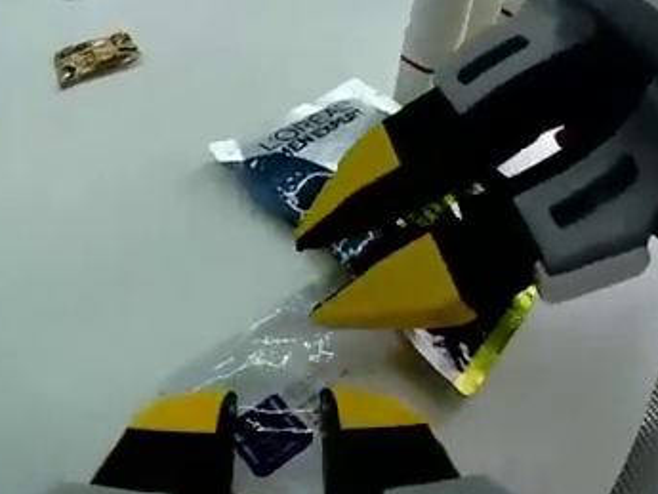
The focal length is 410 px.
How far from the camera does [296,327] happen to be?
14.5 centimetres

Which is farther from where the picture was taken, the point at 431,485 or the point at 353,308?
the point at 353,308

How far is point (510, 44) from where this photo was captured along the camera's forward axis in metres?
0.106

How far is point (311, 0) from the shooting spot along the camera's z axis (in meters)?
0.338

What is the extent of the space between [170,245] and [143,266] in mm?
15

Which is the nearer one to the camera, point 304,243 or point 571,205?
point 571,205

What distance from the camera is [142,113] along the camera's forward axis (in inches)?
7.98

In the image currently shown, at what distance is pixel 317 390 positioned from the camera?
5.22 inches

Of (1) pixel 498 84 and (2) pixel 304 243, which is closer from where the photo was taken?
(1) pixel 498 84

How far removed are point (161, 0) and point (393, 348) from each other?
1.195ft

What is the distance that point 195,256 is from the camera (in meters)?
0.155

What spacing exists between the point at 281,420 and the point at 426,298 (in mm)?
64

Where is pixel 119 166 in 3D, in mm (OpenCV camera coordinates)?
(-103, -39, 176)

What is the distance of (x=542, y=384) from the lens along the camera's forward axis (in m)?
0.146

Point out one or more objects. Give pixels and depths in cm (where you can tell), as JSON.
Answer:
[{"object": "clear sachet", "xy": [273, 401]}, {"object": "small gold packet", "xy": [96, 58], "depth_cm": 23.1}, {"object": "yellow-green sachet", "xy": [485, 340], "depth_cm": 15.2}]

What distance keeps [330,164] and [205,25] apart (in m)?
0.192

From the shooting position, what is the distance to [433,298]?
0.099 metres

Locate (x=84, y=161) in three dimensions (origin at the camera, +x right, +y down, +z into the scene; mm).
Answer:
(-123, -43, 174)
